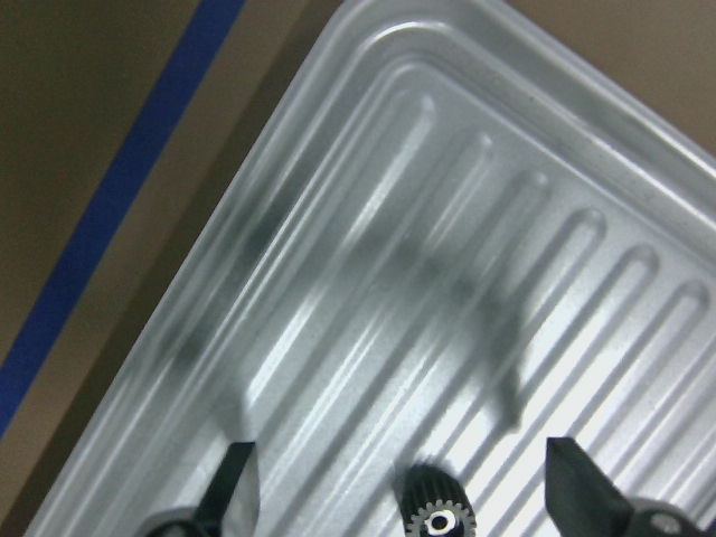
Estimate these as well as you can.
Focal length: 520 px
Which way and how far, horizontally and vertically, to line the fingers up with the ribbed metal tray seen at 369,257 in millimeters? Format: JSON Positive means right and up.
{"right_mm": -9, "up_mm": 62}
